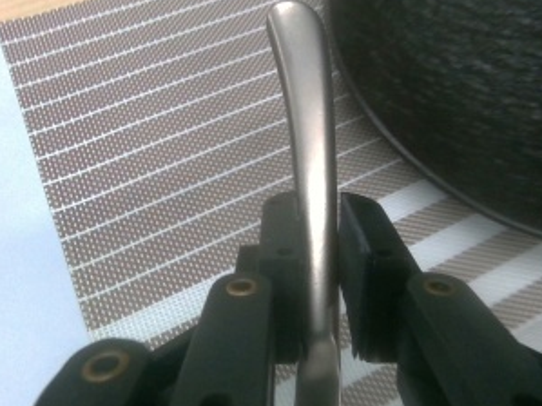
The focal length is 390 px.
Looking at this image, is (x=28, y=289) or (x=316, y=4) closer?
(x=28, y=289)

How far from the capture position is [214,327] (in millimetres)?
62

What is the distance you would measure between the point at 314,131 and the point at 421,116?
0.08m

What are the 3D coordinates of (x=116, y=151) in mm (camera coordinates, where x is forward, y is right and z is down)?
(167, -65, -22)

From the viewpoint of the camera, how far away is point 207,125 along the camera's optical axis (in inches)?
6.76

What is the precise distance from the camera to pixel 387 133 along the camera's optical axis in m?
0.14

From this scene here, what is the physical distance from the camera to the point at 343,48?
0.520 ft

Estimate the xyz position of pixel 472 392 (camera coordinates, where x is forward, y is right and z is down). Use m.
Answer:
(0.048, 0.025, 0.024)

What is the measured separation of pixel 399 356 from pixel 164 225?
107 mm

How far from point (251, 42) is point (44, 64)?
0.310ft

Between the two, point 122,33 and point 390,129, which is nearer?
point 390,129

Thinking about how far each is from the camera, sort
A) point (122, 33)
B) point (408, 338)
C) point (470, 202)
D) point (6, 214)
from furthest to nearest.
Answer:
point (122, 33) → point (6, 214) → point (470, 202) → point (408, 338)

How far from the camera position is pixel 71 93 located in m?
0.18

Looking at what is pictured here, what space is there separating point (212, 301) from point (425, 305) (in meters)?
0.04

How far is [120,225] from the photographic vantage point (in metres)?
0.16

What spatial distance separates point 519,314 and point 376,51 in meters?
0.12

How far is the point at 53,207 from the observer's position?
0.16 m

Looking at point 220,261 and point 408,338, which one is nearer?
point 408,338

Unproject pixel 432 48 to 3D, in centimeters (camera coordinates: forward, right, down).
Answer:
(17.3, 7.2, -6.9)

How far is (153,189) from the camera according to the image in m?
0.16

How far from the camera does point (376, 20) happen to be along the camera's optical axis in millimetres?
171

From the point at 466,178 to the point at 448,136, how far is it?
2.0 centimetres

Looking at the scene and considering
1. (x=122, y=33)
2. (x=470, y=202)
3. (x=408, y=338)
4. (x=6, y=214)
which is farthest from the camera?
(x=122, y=33)
